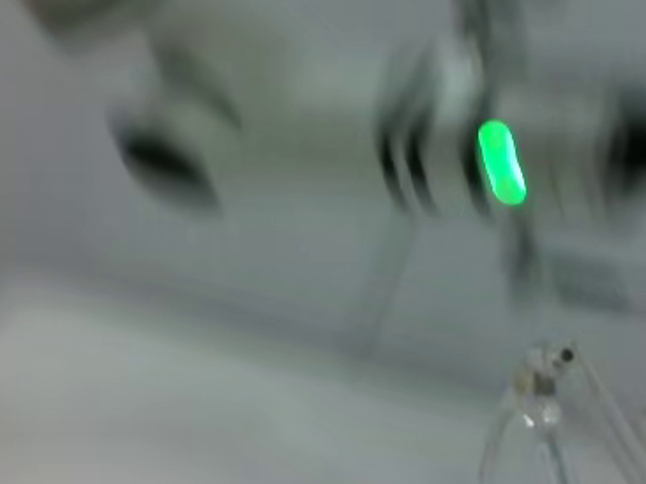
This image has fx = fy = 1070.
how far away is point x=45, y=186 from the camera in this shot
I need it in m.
~0.679 metres

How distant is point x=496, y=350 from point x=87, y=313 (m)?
~0.275 metres

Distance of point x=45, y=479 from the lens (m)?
~0.440 metres

